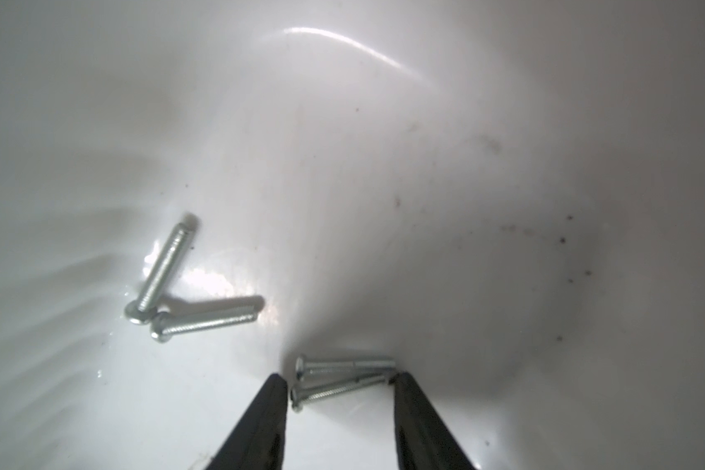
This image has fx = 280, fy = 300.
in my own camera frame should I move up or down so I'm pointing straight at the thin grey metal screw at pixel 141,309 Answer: Up
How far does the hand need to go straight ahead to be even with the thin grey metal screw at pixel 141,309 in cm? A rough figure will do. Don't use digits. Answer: One centimetre
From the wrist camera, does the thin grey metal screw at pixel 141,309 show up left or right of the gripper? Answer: Left
